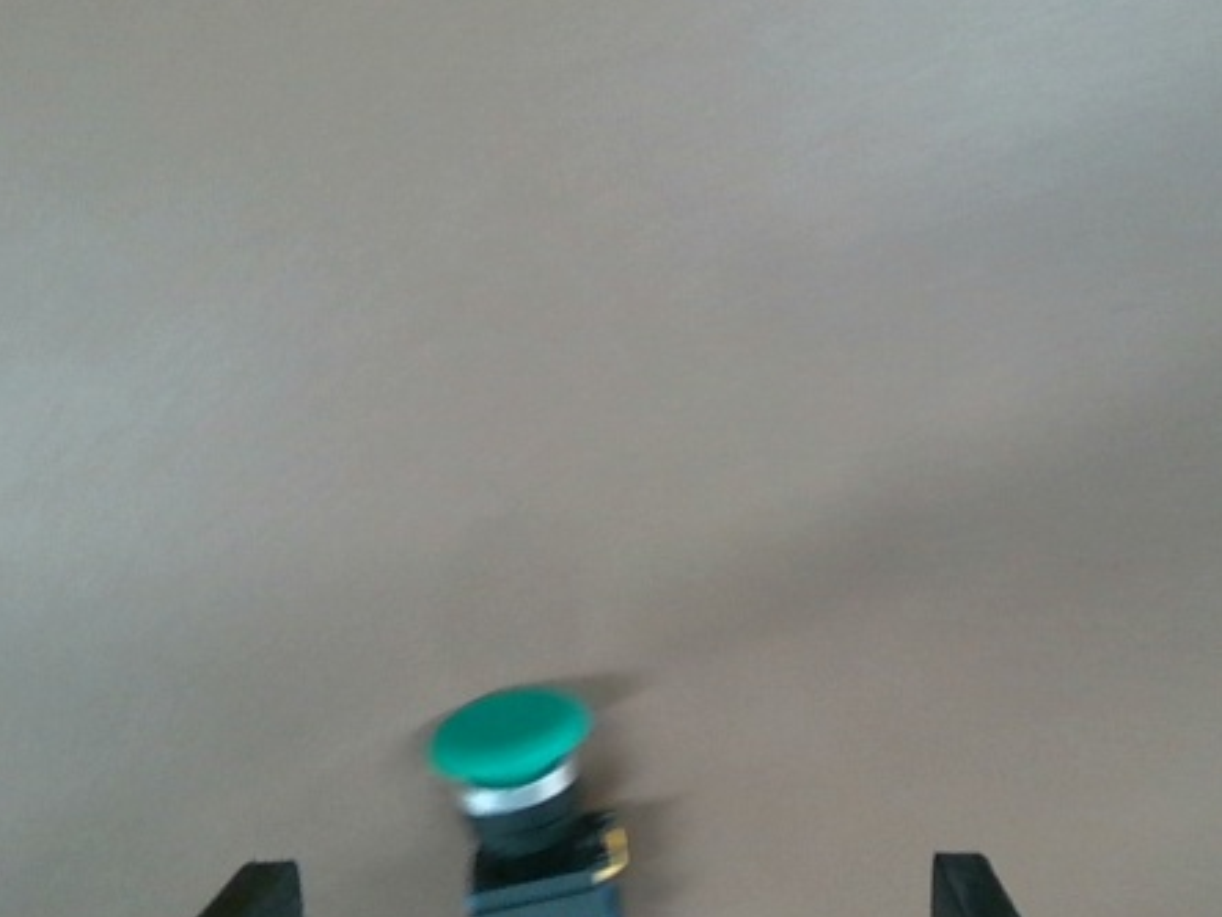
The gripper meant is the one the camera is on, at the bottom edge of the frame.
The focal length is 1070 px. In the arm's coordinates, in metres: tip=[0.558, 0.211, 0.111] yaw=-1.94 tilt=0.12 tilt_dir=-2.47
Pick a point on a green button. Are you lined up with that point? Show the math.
Green button: pixel (535, 838)
Where the gripper would land: (605, 649)
Error right in the picture ≈ -0.018 m
Error up in the picture ≈ -0.038 m
Picture right, in the arm's axes = (cos(yaw), sin(yaw)) = (cos(-1.94), sin(-1.94)) = (-0.361, -0.933)
Picture up, in the arm's axes = (-sin(yaw), cos(yaw)) = (0.933, -0.361)
Move = error right × picture right + error up × picture up = -0.018 × (-0.361, -0.933) + (-0.038) × (0.933, -0.361) = (-0.029, 0.031) m
New position = tip + move = (0.558, 0.211) + (-0.029, 0.031) = (0.529, 0.242) m
Distance to move = √((-0.029)² + 0.031²) = 0.042 m
Lined up (within 0.02 m)? 0.042 ≥ 0.02, so no
